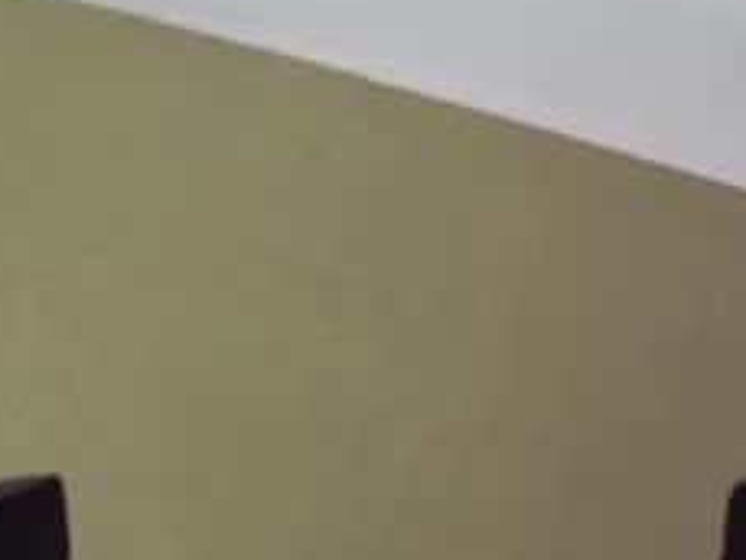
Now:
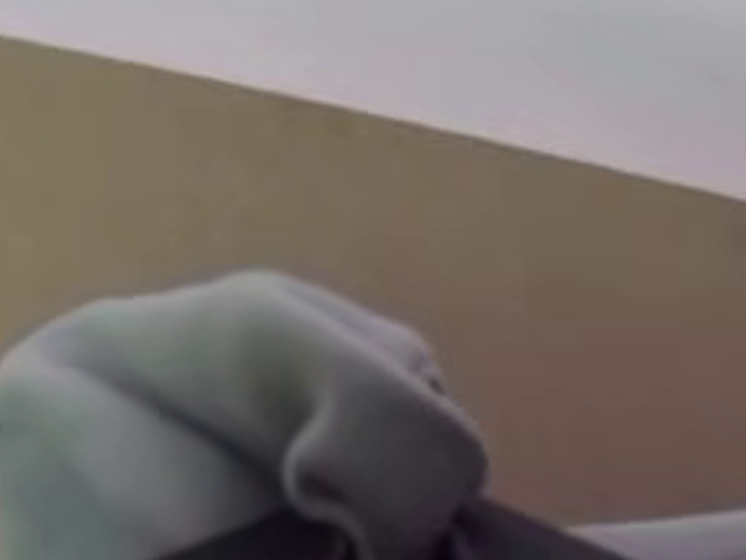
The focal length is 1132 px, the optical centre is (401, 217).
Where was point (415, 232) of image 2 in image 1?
out of view
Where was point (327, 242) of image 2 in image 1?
out of view
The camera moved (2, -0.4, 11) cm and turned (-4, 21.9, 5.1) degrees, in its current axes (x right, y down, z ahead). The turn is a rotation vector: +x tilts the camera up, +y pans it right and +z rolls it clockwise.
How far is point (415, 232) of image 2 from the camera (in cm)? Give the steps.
Same point in image 1: out of view, so can't triangulate
Estimated depth ~ 55.5 cm
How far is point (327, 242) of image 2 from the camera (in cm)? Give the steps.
Same point in image 1: out of view, so can't triangulate
Estimated depth ~ 51.9 cm
